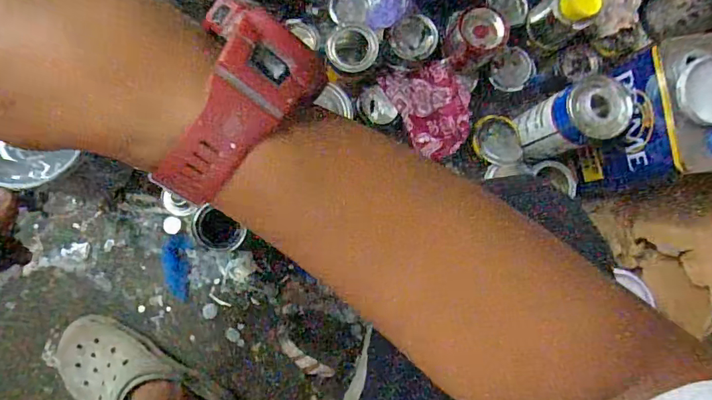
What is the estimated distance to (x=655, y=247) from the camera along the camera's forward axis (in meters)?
0.691

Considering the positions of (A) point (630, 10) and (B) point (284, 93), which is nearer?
(B) point (284, 93)

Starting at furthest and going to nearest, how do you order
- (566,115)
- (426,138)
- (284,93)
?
(426,138) → (566,115) → (284,93)

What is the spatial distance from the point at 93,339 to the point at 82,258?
129 millimetres

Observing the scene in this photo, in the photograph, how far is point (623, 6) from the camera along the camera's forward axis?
2.396 ft

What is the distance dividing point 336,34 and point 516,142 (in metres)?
0.319

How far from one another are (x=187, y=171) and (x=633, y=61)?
78.7cm

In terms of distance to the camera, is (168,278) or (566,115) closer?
(566,115)

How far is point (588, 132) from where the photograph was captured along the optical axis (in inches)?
23.40

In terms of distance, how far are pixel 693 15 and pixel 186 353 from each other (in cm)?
93.5

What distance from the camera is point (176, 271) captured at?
71.6 cm

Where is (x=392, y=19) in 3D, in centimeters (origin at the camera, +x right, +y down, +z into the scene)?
(5.3, -26.3, 65.9)

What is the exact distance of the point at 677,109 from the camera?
54.0 cm

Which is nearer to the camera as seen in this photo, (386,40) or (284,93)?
(284,93)

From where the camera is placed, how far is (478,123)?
71.0 centimetres

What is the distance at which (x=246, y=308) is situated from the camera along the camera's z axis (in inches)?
28.52

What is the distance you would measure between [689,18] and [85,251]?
100.5 cm

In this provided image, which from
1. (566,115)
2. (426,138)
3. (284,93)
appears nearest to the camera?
(284,93)

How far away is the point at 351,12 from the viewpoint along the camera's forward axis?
2.287 feet

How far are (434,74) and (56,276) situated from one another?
2.173 ft

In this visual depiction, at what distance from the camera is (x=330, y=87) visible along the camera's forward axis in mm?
613

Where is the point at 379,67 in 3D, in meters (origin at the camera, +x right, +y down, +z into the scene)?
(0.034, -0.199, 0.680)

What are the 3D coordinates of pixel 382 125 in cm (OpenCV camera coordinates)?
(4.0, -11.5, 69.7)
